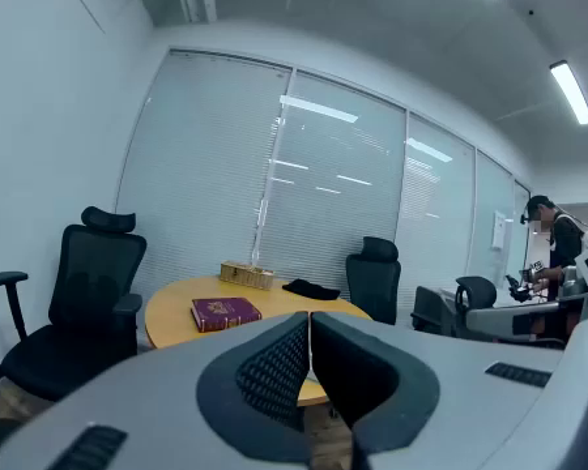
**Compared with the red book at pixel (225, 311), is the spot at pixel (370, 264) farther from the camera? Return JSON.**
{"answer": true}

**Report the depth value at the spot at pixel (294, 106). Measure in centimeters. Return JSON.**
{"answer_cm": 126.6}

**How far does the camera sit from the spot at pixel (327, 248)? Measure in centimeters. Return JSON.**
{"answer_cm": 139.6}

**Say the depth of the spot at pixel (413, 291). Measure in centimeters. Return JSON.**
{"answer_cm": 155.1}

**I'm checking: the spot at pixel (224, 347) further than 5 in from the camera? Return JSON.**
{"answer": false}

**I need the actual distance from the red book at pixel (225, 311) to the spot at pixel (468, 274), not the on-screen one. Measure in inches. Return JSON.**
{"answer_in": 93.6}

